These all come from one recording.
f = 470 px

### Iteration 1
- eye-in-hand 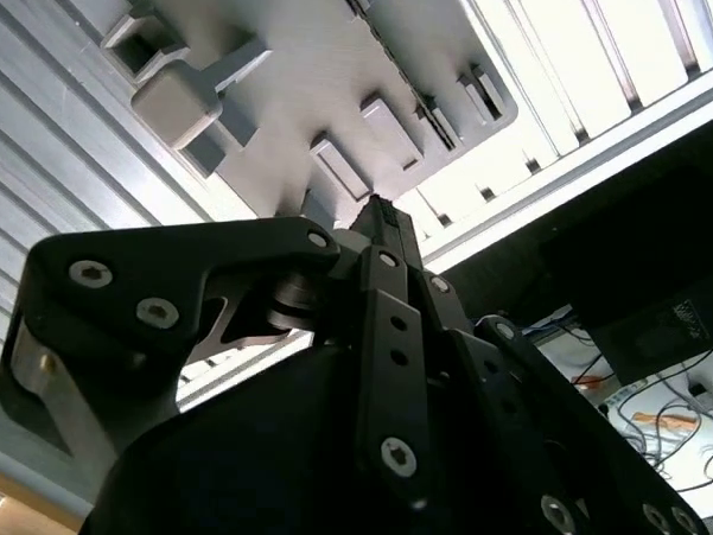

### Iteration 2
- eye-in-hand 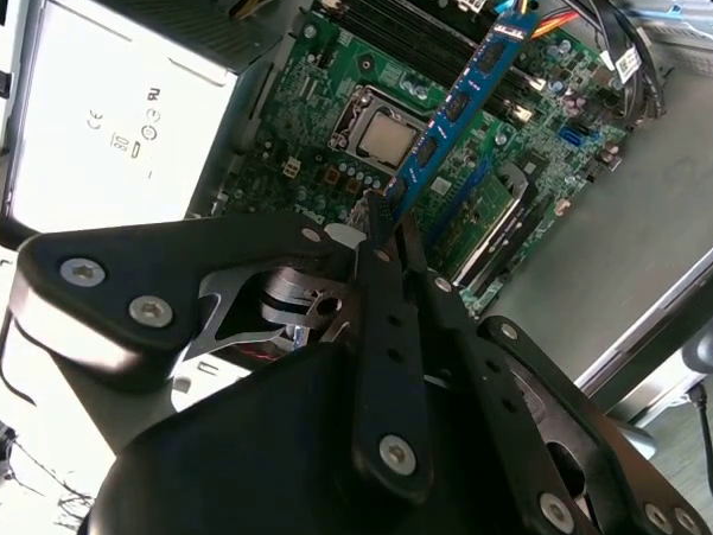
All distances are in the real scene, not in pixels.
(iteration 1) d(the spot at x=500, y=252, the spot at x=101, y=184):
115.9 cm.
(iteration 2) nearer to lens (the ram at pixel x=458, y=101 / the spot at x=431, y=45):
The ram at pixel x=458, y=101.
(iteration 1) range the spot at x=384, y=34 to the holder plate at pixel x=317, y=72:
5.2 cm.
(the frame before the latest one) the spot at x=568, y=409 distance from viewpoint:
10.3 cm.
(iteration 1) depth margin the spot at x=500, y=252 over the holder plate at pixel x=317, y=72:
103.5 cm.
